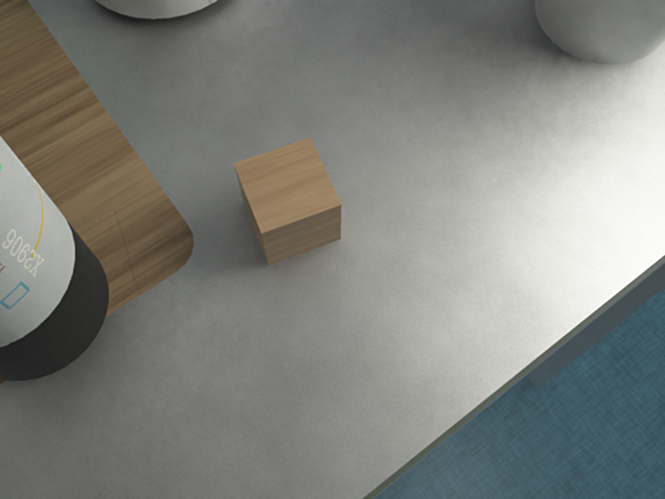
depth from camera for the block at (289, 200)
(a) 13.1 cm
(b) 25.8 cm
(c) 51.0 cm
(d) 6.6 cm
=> b
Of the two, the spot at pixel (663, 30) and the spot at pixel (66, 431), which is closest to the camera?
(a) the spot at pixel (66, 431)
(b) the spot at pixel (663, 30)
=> a
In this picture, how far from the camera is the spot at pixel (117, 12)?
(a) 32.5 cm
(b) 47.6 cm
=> a
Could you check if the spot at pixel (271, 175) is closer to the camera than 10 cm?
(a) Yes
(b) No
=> b
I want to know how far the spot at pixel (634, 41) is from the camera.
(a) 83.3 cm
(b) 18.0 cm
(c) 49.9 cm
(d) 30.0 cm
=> d
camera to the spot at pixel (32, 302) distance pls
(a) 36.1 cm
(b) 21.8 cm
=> b
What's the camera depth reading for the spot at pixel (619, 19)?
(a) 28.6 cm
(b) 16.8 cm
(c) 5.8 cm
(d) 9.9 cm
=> a
